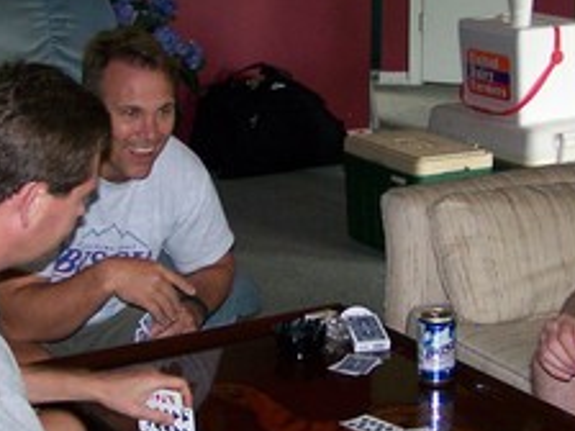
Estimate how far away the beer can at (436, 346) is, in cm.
289.5
